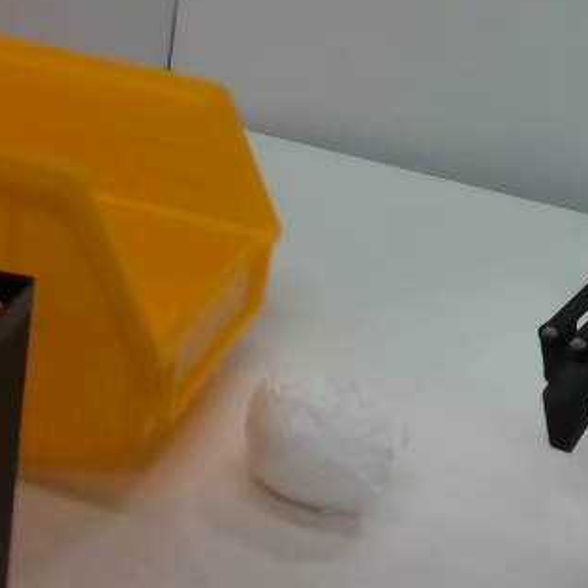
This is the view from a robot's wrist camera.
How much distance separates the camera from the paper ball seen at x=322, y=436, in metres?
0.422 m
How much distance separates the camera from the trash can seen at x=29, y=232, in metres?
0.385 m
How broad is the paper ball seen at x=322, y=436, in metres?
0.057 m
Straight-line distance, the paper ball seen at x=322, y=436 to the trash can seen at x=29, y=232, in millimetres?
130 mm
